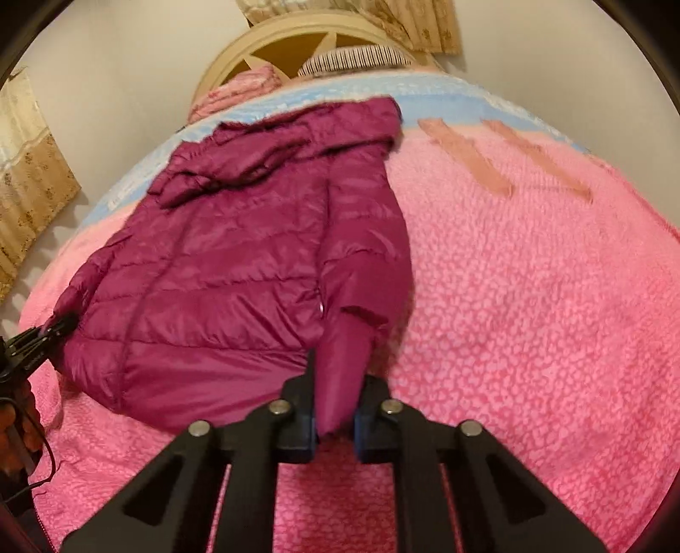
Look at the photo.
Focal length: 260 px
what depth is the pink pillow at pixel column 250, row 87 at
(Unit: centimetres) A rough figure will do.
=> 111cm
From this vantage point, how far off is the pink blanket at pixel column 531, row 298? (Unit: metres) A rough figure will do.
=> 0.12m
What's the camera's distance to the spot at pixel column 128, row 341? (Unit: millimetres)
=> 154mm
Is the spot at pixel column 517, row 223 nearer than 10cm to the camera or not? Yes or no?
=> no
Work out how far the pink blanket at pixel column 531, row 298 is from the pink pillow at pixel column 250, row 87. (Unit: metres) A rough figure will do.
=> 1.64m
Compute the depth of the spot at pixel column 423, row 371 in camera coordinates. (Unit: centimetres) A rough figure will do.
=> 12cm
